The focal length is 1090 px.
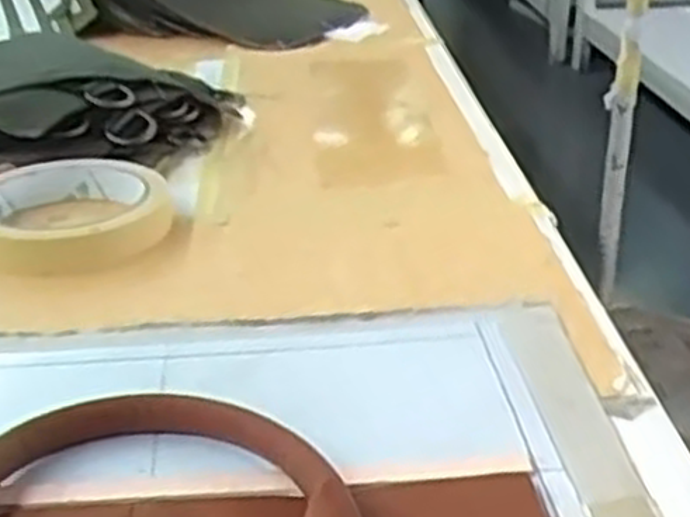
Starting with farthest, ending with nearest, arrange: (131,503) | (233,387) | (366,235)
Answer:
(366,235)
(233,387)
(131,503)

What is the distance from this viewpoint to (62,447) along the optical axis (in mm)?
347

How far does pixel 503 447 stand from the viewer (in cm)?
35.1

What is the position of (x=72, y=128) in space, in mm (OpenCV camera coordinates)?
(-146, -69, 576)

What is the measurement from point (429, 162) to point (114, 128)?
0.560 feet

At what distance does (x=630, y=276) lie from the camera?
2.262 meters

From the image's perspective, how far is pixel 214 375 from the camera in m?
0.396

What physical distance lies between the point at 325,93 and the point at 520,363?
1.105ft

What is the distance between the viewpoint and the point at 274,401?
0.386 m

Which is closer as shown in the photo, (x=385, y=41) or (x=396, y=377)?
(x=396, y=377)

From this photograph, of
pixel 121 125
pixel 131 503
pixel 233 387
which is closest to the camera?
pixel 131 503

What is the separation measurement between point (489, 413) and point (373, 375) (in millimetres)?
47

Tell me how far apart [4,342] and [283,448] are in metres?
0.142

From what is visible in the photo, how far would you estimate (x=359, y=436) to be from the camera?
36.1cm

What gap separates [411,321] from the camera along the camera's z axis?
425mm

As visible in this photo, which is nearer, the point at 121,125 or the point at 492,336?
the point at 492,336

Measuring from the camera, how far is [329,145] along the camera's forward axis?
0.603 meters

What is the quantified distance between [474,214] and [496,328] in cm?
12.1

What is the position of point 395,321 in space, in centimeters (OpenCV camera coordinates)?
(2.0, 2.4, 42.4)

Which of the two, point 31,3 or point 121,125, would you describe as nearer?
point 121,125

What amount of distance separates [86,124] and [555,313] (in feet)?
0.924

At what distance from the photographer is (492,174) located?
0.574m

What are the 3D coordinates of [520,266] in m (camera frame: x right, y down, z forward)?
(0.076, 0.003, 0.474)
